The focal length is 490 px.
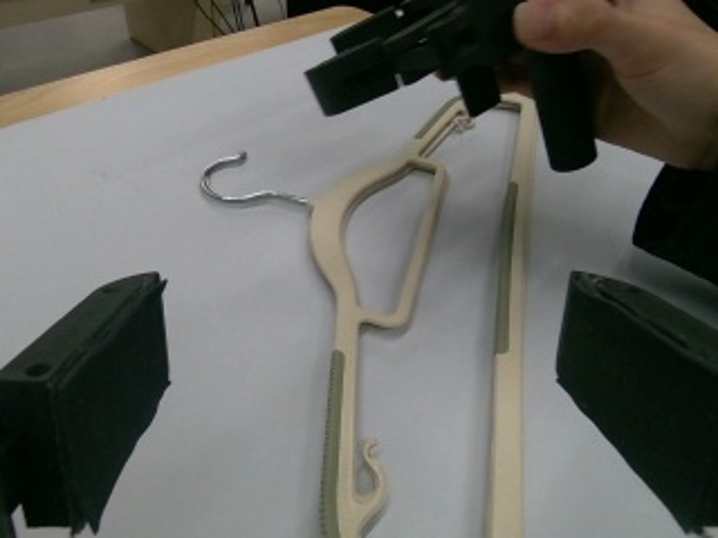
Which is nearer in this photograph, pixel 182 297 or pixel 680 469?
pixel 680 469

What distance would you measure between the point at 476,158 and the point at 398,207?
0.092 metres

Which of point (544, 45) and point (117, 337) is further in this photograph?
point (544, 45)

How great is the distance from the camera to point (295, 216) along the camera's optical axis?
0.300m

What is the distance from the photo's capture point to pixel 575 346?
96 millimetres

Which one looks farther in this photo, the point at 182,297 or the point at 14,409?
the point at 182,297

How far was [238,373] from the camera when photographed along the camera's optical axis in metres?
0.218

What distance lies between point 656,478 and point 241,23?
75.52 inches

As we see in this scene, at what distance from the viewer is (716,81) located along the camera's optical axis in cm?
22.8

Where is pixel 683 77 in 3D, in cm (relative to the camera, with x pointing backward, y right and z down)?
(-22.6, 14.1, -8.4)

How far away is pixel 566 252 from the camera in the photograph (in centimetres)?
30.5

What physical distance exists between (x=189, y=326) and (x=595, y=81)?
0.241 metres

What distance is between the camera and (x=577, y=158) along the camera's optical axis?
27.4 centimetres

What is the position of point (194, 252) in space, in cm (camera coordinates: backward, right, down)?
(-26.8, -9.3, -1.0)

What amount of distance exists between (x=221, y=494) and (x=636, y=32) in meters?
0.251

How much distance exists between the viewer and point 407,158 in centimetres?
34.9

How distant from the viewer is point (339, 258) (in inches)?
10.57

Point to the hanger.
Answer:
[431,337]
